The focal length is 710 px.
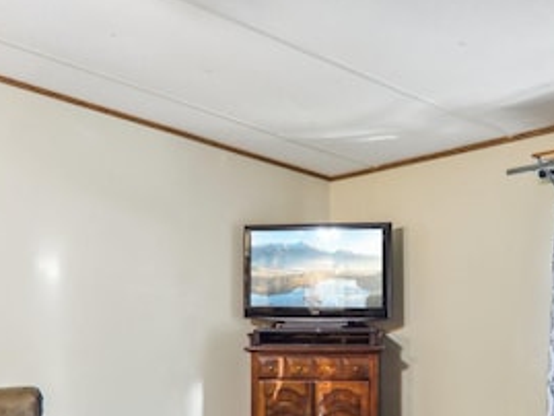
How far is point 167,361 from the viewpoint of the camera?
495 centimetres

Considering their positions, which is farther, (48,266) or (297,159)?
(297,159)

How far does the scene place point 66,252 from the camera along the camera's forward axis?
467cm

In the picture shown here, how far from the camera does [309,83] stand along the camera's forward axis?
403 cm

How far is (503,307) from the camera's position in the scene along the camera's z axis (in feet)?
14.2

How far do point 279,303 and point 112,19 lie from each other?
2.28 metres

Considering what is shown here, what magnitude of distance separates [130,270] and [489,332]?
2.42m

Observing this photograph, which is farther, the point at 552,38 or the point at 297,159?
the point at 297,159

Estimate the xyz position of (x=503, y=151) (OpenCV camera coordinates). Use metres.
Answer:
(1.44, -0.35, 4.46)

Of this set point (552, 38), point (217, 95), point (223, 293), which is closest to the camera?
point (552, 38)

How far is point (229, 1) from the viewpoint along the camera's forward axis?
10.7 ft

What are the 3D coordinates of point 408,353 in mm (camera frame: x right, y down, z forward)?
(953, 1048, 4967)

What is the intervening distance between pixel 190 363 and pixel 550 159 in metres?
2.79

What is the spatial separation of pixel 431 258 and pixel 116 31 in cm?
250

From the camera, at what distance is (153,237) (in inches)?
198

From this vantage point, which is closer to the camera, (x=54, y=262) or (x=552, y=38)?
(x=552, y=38)

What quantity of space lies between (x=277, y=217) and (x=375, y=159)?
2.98ft

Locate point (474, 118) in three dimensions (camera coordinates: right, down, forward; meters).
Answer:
(1.18, -0.52, 4.21)

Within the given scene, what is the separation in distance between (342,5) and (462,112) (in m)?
1.31

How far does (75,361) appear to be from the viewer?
15.1 ft

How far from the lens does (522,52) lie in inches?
131

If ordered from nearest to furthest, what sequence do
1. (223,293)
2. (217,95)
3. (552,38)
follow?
(552,38)
(217,95)
(223,293)

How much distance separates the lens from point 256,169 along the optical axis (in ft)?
18.2
